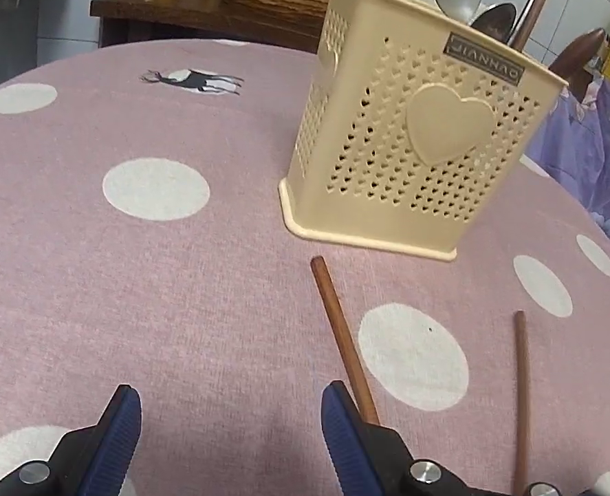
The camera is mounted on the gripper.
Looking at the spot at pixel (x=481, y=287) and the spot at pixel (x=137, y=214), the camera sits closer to the spot at pixel (x=137, y=214).
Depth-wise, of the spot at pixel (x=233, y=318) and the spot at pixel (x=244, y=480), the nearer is the spot at pixel (x=244, y=480).
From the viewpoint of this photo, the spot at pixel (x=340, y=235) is 27.5 centimetres away.
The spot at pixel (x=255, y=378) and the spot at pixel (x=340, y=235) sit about 12.1 centimetres from each other.
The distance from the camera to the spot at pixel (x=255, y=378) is 18.5 centimetres.
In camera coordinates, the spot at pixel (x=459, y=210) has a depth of 27.3 centimetres.
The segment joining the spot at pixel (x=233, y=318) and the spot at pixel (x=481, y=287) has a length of 19.0 centimetres.
